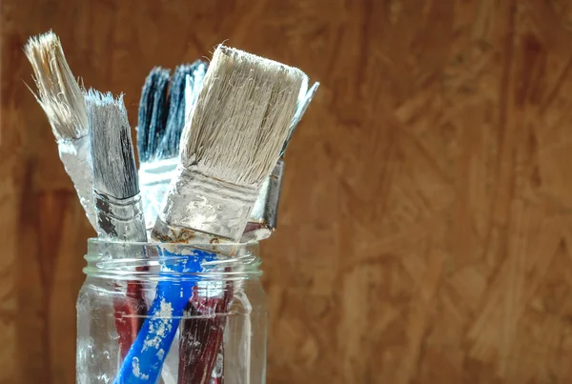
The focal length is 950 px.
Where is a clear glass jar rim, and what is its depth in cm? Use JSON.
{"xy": [172, 259], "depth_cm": 44.8}
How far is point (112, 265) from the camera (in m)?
0.46
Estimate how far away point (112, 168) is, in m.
0.45
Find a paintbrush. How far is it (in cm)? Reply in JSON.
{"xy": [117, 198], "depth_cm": 45.3}
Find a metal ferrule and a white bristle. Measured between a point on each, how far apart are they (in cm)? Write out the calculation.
Metal ferrule: at (204, 209), depth ≈ 44.0 cm
White bristle: at (240, 117), depth ≈ 43.9 cm
Offset in the image plane ≈ 4.5 cm
Depth offset = 44.0 - 43.9 = 0.1 cm
Total distance = sqrt(offset in the image plane^2 + depth offset^2) = sqrt(4.5^2 + 0.1^2) = 4.5 cm
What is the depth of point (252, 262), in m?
0.47
